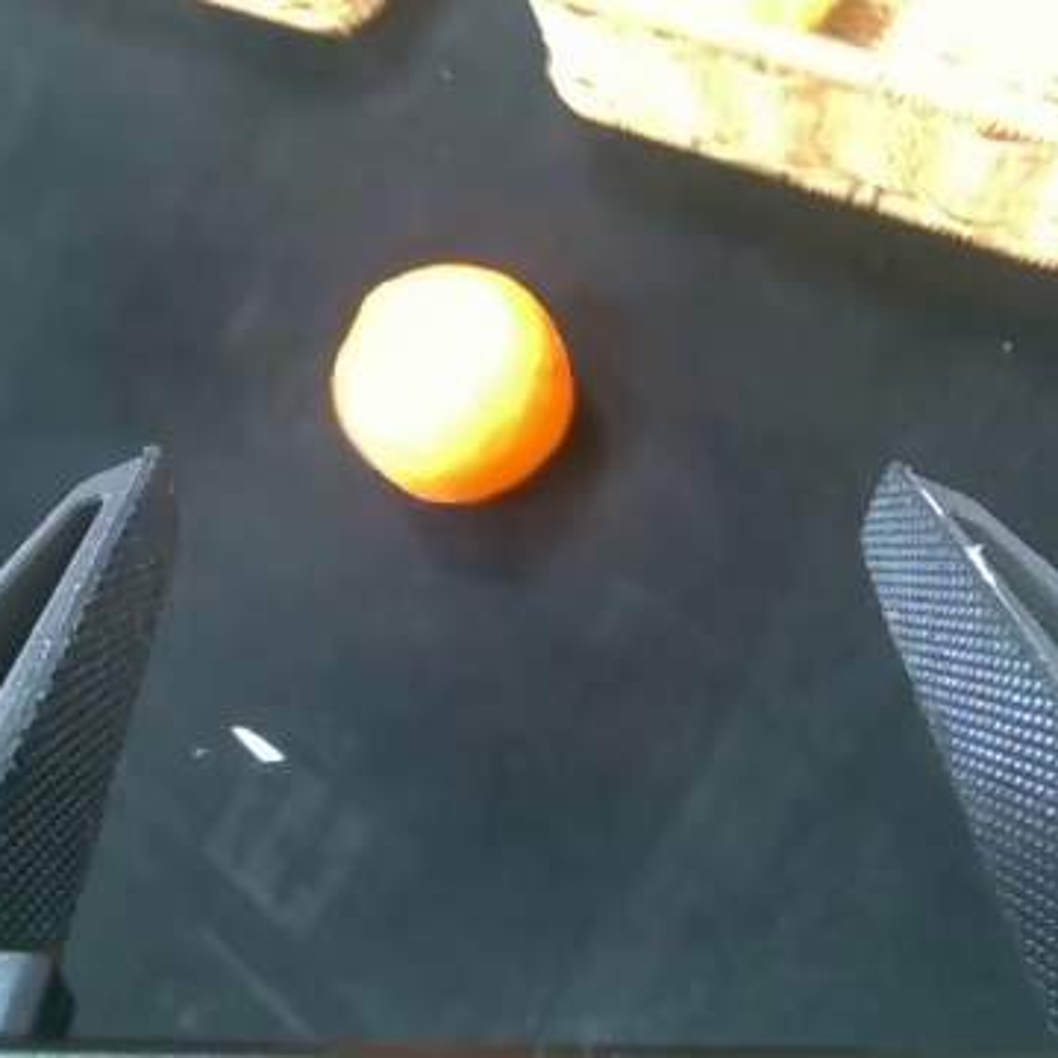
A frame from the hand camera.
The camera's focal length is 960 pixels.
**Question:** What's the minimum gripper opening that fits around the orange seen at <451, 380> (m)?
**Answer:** 0.076 m

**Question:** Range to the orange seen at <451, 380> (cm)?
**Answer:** 28.5 cm

